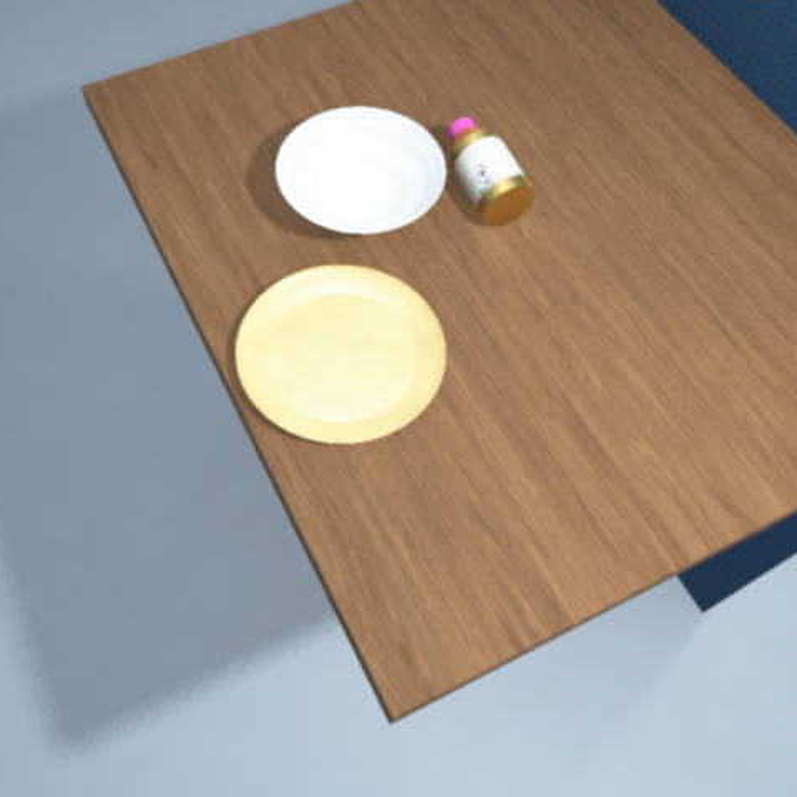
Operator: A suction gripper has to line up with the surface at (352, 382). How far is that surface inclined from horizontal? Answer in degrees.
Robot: 0 deg.
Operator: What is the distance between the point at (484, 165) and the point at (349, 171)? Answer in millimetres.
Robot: 154 millimeters.
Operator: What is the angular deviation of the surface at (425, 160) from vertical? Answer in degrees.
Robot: 47 deg.
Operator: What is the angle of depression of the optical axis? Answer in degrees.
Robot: 61 deg.
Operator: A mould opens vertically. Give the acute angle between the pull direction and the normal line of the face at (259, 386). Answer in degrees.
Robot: 21 deg.
